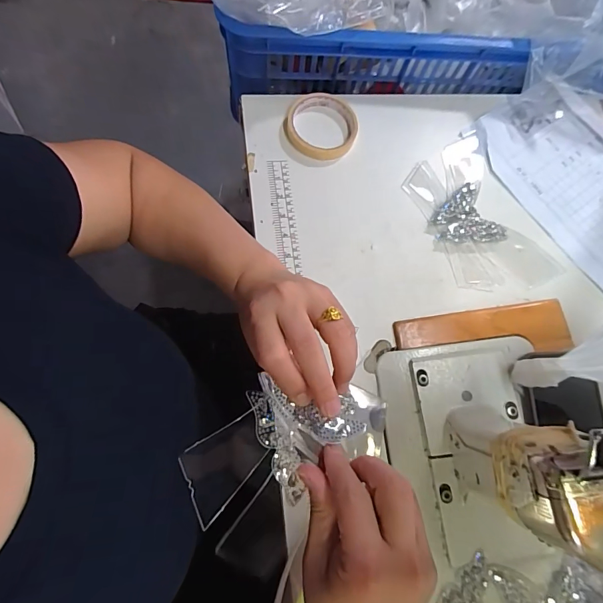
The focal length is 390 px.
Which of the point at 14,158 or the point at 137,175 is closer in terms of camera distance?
the point at 14,158

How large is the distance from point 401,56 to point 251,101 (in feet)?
0.673

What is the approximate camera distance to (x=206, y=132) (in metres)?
1.337

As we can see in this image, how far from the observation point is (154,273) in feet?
1.957

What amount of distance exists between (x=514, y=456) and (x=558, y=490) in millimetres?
39

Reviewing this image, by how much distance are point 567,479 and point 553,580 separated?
0.721 ft

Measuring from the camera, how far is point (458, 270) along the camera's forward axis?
47.4 cm

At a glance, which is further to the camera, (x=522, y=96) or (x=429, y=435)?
(x=522, y=96)

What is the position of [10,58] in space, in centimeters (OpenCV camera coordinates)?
(-99.6, -83.2, 133.7)

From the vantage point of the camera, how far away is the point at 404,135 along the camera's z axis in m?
0.510

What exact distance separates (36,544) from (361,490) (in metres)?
0.170

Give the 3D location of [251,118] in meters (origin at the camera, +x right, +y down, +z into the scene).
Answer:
(-0.065, -0.236, 0.504)

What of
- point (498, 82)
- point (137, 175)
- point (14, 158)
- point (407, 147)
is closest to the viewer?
point (14, 158)

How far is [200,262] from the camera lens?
1.112 feet

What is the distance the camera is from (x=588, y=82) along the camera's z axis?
0.526m

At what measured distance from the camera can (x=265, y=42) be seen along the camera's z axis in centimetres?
48.6

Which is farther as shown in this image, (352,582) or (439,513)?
(439,513)

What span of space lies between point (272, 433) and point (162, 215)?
21.0 cm

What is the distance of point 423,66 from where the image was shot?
546 millimetres

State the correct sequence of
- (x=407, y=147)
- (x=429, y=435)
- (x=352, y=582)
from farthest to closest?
(x=407, y=147), (x=429, y=435), (x=352, y=582)

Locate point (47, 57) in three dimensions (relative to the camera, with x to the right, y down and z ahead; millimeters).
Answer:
(-884, -849, 1361)

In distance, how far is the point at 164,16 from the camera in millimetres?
1454

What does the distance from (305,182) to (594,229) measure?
1.262 feet
